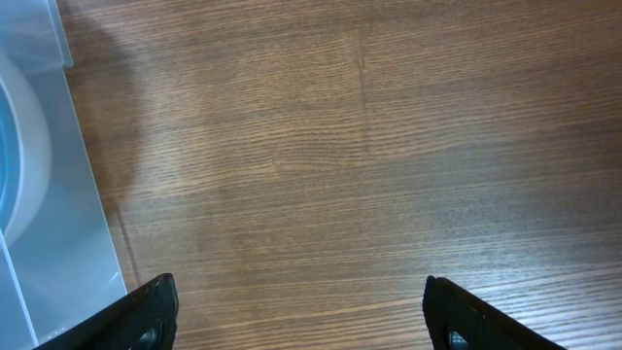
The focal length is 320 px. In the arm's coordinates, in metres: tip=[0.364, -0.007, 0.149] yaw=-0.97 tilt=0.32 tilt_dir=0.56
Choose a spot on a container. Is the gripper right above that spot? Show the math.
Container: at (61, 280)
Where the gripper would land: (306, 196)
Gap right in the image ≈ -0.203 m
Gap up in the image ≈ -0.073 m
Image right, in the arm's axes = (cos(yaw), sin(yaw)) = (cos(-0.97), sin(-0.97)) = (0.565, -0.825)
Image up, in the arm's axes = (-sin(yaw), cos(yaw)) = (0.825, 0.565)
Move = gap right × image right + gap up × image up = -0.203 × (0.565, -0.825) + (-0.073) × (0.825, 0.565) = (-0.175, 0.126) m
Goal = tip + move = (0.364, -0.007) + (-0.175, 0.126) = (0.189, 0.119) m
Length of the move = √((-0.175)² + 0.126²) = 0.216 m
Lined up (within 0.02 m)? 0.216 ≥ 0.02, so no
